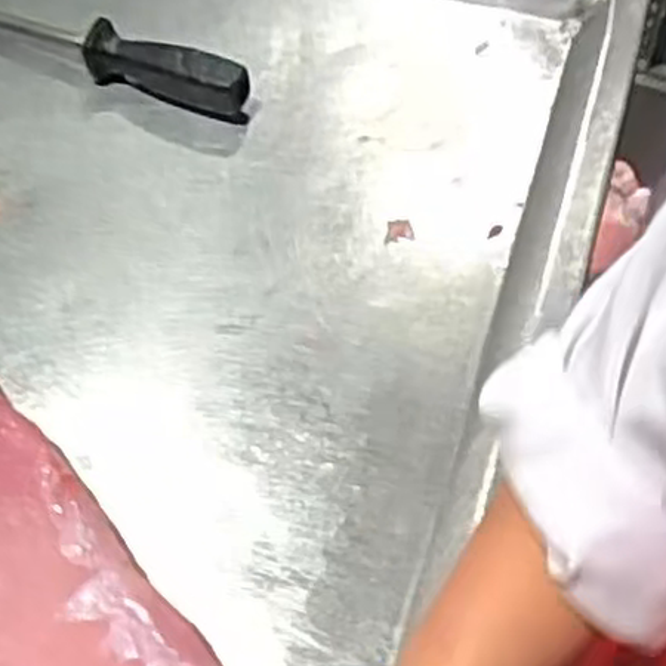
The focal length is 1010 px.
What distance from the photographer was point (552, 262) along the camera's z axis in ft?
2.171

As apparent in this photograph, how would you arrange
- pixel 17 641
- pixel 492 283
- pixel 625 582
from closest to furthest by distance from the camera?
pixel 625 582
pixel 17 641
pixel 492 283

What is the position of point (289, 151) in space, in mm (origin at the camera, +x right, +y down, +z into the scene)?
(-30, -125, 743)

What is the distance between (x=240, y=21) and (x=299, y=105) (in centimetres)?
9.7

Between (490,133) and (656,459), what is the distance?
465mm

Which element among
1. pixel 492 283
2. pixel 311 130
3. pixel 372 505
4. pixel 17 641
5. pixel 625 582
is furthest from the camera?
pixel 311 130

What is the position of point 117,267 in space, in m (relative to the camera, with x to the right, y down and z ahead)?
(-0.140, -0.041, 0.685)

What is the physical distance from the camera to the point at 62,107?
78.1 cm

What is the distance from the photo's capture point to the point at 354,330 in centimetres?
65.2

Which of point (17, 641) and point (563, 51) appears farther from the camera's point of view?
point (563, 51)

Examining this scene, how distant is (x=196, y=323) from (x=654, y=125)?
2.824 ft

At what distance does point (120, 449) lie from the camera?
0.614m

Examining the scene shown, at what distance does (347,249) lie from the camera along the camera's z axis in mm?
689

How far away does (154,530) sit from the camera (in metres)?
0.583

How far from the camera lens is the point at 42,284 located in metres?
0.682

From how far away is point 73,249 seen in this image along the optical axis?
0.699 metres

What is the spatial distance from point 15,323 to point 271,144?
219mm

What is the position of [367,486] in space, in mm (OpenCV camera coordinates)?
(21, 90, 587)

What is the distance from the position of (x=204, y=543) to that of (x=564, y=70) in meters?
0.454

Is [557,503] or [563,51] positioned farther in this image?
[563,51]

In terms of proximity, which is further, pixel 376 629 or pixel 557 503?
pixel 376 629

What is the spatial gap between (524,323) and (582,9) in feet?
0.950

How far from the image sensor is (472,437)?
600mm
